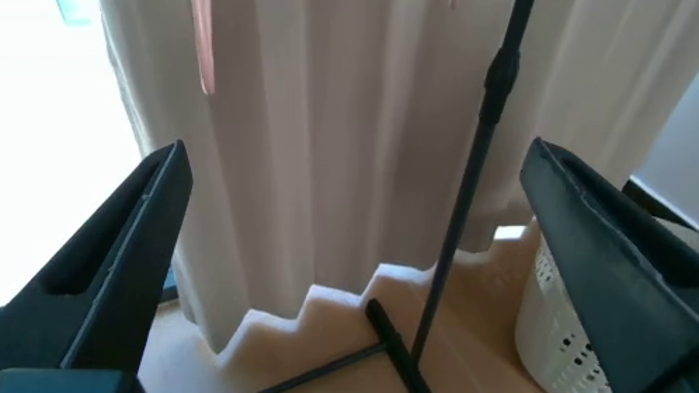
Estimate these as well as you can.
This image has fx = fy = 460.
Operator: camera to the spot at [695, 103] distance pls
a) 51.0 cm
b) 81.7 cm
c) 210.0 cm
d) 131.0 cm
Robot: d)
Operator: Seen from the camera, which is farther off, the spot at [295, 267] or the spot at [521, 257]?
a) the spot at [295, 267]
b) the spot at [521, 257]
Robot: b)
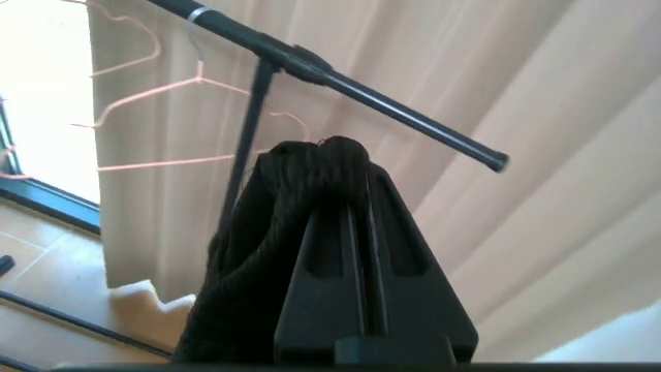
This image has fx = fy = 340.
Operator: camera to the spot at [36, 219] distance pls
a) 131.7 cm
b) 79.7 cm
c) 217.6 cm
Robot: a)
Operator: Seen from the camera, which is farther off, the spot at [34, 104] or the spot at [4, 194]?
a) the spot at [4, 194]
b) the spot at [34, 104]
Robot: a)
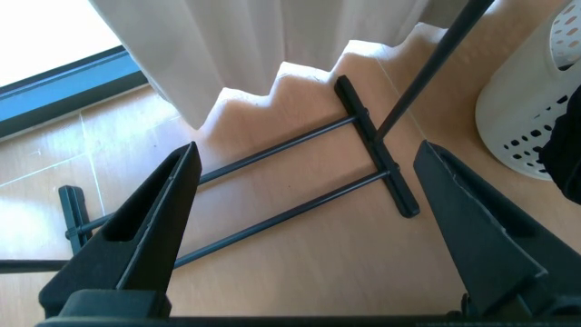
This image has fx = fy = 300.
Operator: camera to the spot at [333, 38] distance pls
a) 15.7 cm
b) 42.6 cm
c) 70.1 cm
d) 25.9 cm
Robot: c)
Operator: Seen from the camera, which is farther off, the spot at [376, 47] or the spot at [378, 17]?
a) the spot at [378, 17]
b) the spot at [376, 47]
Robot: b)
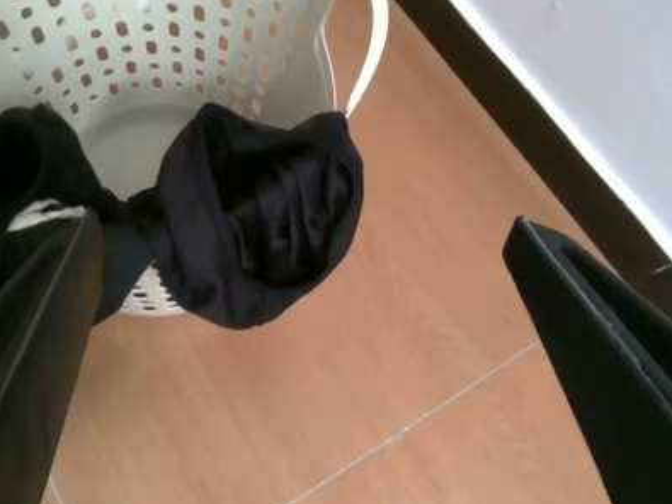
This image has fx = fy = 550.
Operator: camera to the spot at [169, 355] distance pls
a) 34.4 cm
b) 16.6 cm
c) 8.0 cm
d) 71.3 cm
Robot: d)
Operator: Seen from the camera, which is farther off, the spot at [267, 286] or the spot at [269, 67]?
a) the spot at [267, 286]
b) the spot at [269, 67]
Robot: b)
